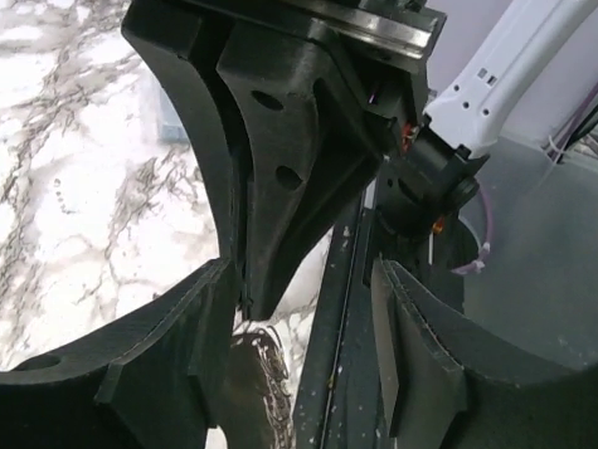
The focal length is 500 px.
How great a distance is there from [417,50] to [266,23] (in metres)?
0.033

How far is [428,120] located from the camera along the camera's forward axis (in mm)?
448

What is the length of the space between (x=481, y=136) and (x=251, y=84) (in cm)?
36.5

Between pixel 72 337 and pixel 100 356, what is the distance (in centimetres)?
36.0

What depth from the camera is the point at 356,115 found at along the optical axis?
0.463 ft

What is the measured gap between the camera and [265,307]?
0.192m

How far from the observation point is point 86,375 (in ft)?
0.213

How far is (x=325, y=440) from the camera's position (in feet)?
1.330

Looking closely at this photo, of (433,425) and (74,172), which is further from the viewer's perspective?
(74,172)

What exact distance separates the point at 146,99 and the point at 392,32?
0.539 m

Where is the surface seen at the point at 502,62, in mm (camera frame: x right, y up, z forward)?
(169, 135, 396)

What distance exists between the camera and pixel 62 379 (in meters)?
0.061

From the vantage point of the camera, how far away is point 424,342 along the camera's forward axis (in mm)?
84

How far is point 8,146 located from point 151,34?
1.506ft

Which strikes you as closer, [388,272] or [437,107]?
[388,272]

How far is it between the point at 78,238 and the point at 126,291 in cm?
7.0

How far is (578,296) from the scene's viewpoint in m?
0.582

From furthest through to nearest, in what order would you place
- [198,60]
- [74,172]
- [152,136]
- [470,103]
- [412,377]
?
[152,136] → [74,172] → [470,103] → [198,60] → [412,377]

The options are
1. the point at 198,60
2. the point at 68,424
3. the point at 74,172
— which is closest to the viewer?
the point at 68,424

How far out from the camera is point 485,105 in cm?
41.4

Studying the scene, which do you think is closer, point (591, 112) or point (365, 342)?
point (365, 342)

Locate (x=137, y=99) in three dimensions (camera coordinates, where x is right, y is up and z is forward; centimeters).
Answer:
(-19.0, 14.7, 58.8)

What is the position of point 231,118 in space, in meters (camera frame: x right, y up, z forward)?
(-0.019, 0.029, 0.137)
